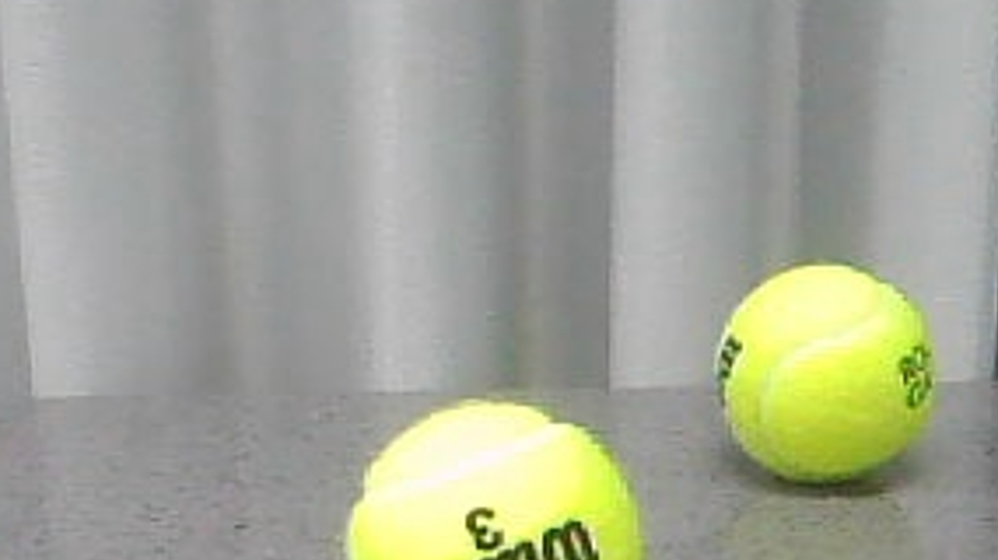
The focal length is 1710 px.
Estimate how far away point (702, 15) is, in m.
0.638
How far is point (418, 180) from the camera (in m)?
0.654
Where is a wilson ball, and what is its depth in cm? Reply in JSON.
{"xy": [491, 547], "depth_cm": 37.1}
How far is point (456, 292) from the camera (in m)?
0.677
